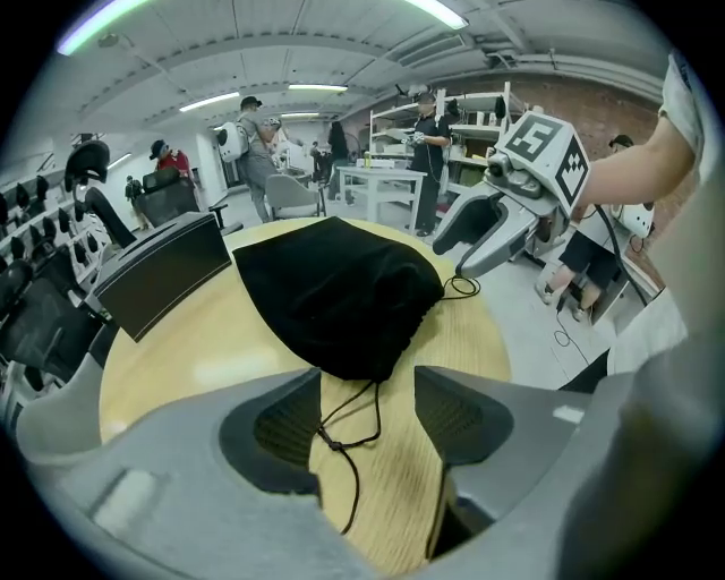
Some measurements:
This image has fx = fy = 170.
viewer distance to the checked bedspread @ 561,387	Not in this picture
line length pixel 441,203 to the thin black drawstring @ 354,436	320.3 cm
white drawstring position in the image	Not found
